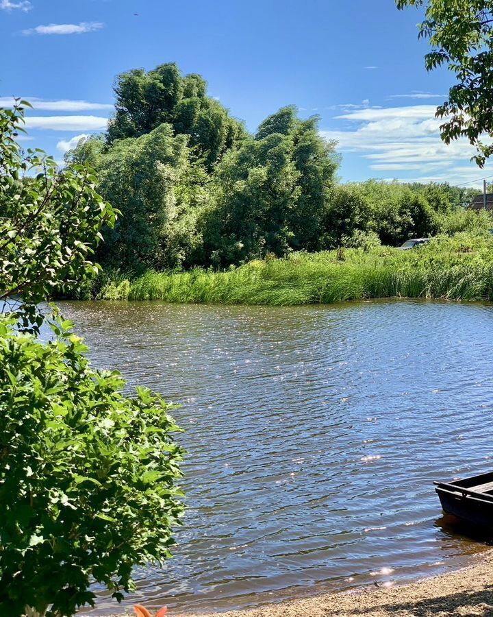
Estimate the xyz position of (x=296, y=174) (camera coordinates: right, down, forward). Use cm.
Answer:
(313, -833, 4159)

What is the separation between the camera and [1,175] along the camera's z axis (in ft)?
15.0

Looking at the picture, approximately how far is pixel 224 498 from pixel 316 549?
1.81m

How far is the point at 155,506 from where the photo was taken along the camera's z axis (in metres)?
3.68

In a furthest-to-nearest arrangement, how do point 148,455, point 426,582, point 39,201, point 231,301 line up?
point 231,301, point 426,582, point 39,201, point 148,455

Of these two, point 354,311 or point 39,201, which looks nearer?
point 39,201

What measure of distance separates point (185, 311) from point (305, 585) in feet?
73.2

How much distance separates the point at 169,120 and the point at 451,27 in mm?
48396

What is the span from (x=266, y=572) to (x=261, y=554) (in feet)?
1.36

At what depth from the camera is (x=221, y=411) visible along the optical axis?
43.1 feet

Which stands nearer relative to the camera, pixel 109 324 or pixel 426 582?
pixel 426 582

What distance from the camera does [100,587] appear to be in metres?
6.85

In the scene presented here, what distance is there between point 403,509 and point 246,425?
4.10 m

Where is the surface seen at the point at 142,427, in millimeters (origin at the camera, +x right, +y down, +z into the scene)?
(-633, 721, 4055)

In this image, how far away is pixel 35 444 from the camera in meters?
3.25

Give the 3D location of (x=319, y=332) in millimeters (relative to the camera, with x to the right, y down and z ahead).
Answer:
(2398, 777, 21984)

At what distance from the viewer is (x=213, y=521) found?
841cm

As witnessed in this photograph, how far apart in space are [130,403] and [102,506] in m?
1.00

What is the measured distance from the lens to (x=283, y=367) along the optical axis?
17.0 m

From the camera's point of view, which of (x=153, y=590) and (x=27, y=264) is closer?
(x=27, y=264)

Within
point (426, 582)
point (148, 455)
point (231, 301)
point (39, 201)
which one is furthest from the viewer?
point (231, 301)

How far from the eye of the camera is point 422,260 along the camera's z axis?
105 feet

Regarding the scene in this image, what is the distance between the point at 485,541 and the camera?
7.83 meters
